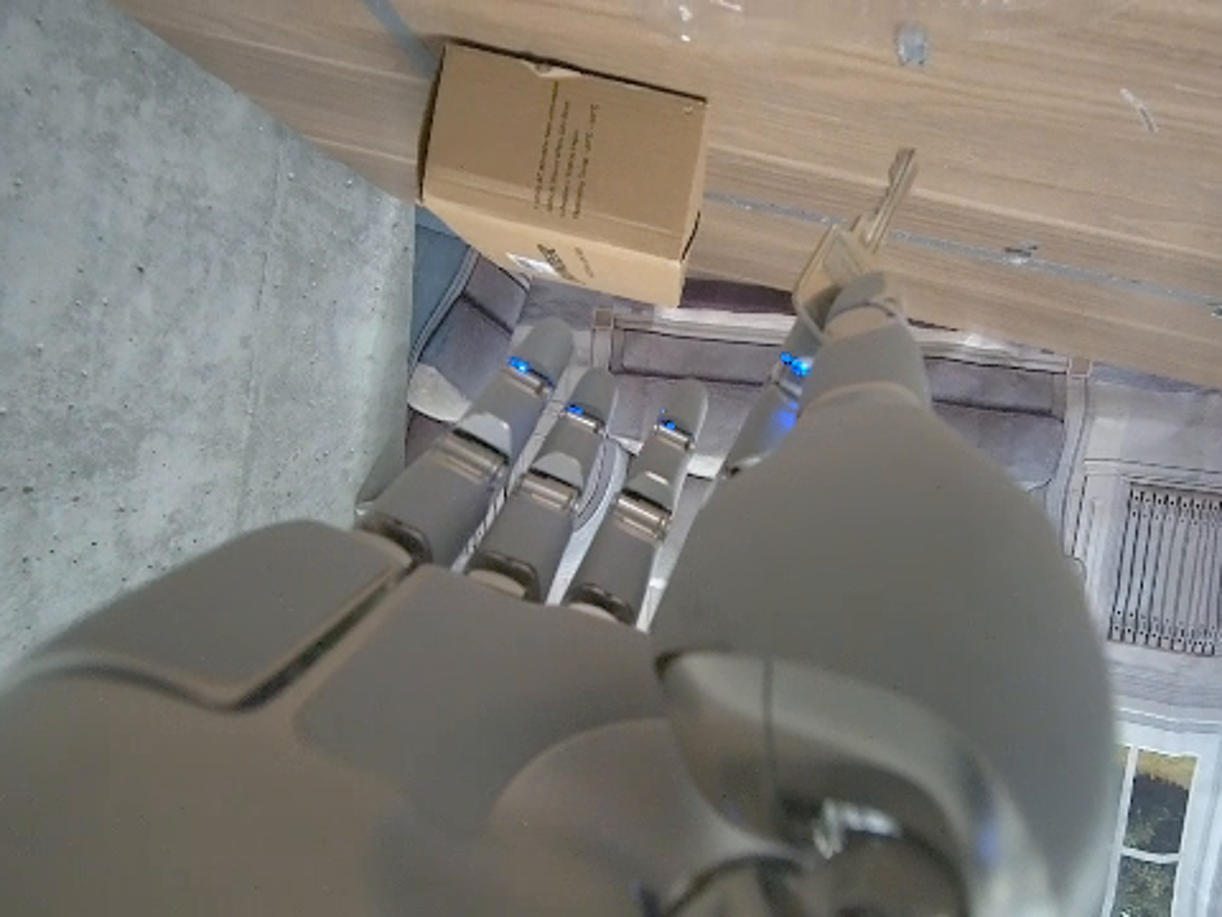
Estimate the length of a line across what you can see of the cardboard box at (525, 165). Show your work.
Actual size ≈ 15.3 cm
Edges: (424, 142), (699, 206)
Apparent size = sqrt((699 - 424)^2 + (206 - 142)^2) = 282 px
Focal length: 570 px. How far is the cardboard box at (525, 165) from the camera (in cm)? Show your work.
Depth = focal length * actual size / apparent size = 570 * 15.3 / 282 = 30.9 cm
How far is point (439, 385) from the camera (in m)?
0.681
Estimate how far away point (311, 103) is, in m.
0.447
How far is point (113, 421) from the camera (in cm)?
42.8
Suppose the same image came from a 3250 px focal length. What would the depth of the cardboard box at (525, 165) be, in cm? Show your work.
Depth = focal length * actual size / apparent size = 3250 * 15.3 / 282 = 176.3 cm
